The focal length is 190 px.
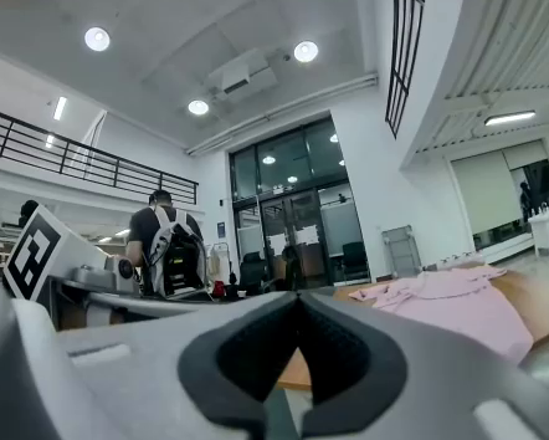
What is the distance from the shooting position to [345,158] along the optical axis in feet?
13.901

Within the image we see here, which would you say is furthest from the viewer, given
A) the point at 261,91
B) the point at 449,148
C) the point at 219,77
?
the point at 261,91

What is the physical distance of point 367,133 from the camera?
13.134ft

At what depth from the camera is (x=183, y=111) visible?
555.4cm

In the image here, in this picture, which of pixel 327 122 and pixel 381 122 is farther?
pixel 327 122

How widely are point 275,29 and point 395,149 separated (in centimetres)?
415.8

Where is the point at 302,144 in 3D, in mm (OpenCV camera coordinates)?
(795, -2211, 5186)

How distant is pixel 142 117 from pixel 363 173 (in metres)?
6.364

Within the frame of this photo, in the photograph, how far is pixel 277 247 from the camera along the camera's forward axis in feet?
17.110

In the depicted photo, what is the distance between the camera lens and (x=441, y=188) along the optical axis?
10.404 ft

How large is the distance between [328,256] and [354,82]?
460.7cm

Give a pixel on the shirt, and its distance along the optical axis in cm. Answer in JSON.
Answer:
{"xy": [455, 306], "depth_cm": 48.3}

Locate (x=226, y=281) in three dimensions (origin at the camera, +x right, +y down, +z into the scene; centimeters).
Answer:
(-141.2, 180.2, 542.3)

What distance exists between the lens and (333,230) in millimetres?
4621

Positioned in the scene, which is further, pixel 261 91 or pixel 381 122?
pixel 261 91

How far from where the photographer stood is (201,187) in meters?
6.259

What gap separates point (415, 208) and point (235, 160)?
557.4 cm

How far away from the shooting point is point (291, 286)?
1.962 meters
